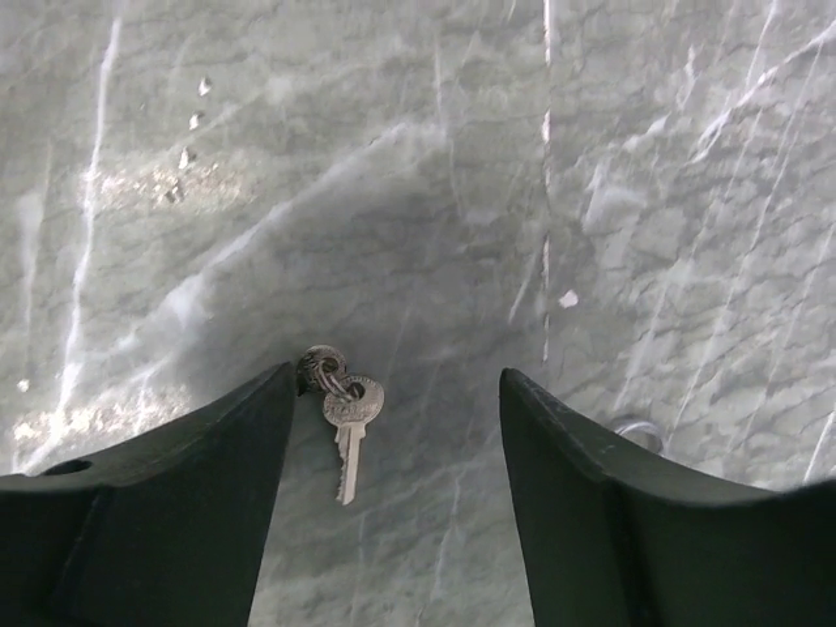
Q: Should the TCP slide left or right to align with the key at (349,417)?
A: left
